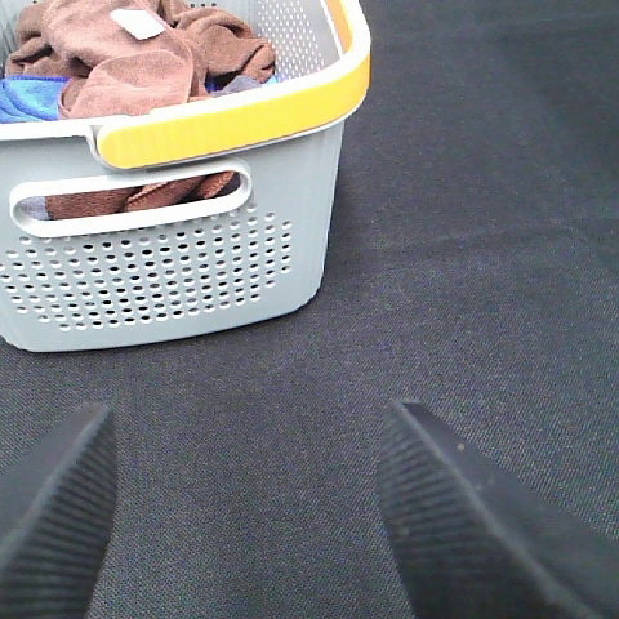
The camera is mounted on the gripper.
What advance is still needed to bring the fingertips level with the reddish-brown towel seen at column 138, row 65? approximately 40.0 centimetres
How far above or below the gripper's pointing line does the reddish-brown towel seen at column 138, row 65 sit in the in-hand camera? 5.4 centimetres up
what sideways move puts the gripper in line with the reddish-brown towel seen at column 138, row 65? 7.3 centimetres to the left
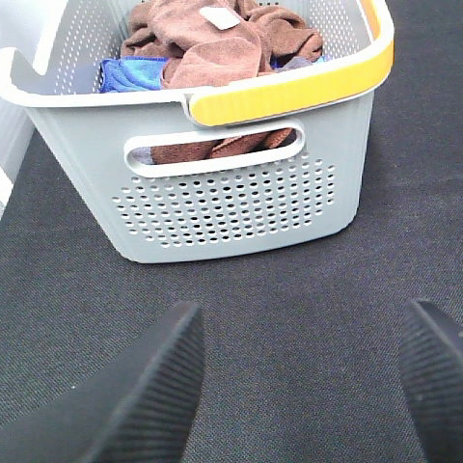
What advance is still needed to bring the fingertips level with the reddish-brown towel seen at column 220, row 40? approximately 40.4 centimetres
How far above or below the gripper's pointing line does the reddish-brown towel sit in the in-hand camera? 6.1 centimetres up
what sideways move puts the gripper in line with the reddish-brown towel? 7.4 centimetres to the left
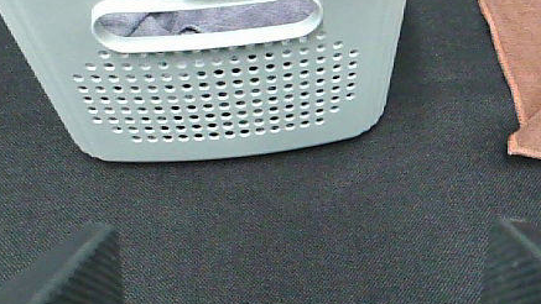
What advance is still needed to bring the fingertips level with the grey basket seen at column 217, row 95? approximately 25.0 centimetres
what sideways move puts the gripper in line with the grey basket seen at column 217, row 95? 4.8 centimetres to the left
